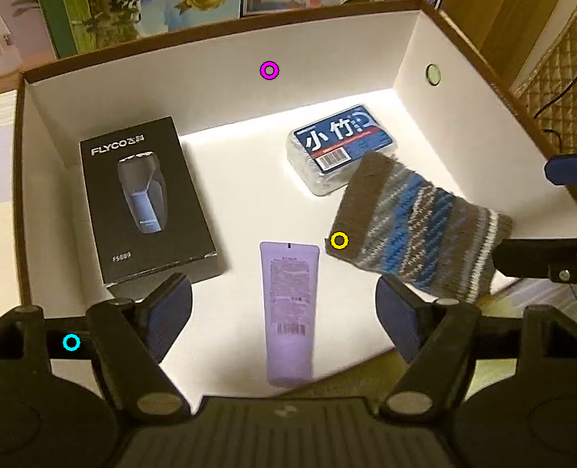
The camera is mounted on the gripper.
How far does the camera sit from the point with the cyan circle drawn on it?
8.7 centimetres.
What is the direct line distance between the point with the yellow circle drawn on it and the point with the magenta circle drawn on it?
15.2 centimetres.
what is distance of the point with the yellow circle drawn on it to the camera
32.0 centimetres.
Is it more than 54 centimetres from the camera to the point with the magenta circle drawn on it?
No.
